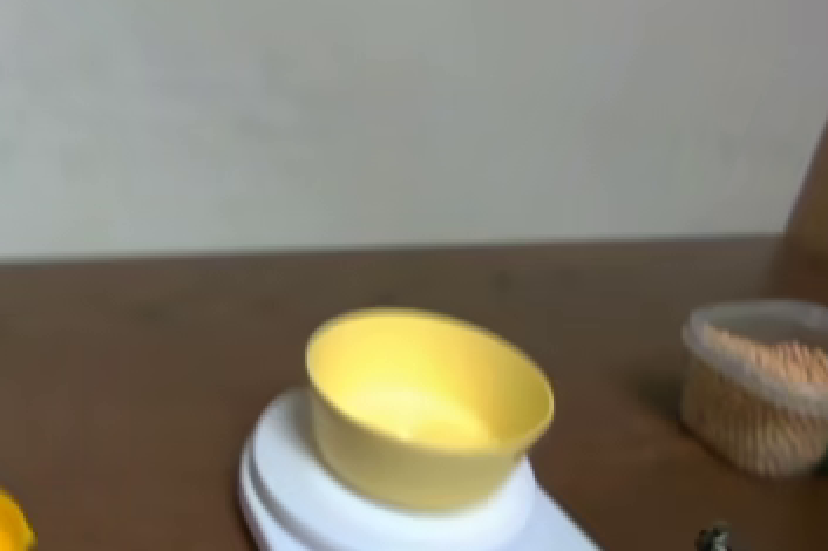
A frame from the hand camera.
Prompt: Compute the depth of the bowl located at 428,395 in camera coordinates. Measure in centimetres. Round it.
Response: 41 centimeters

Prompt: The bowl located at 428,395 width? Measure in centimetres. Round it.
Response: 11 centimeters

